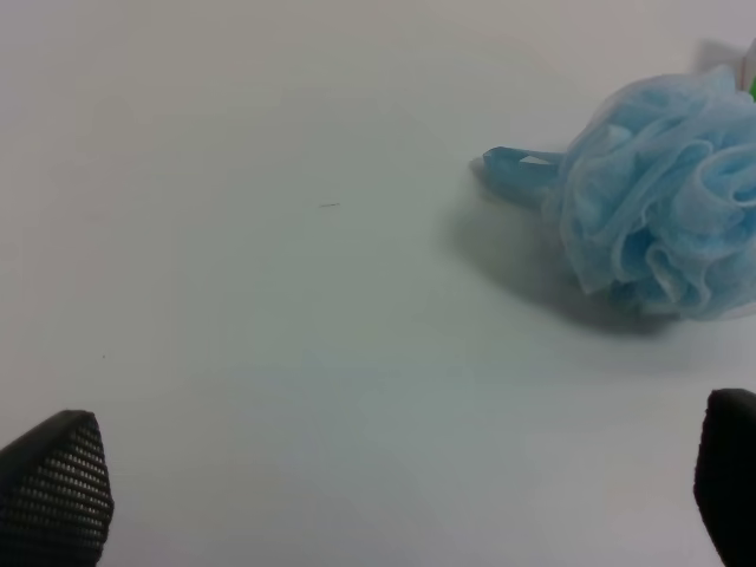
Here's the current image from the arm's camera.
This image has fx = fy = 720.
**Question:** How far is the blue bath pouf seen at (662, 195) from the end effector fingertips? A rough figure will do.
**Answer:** 0.26 meters.

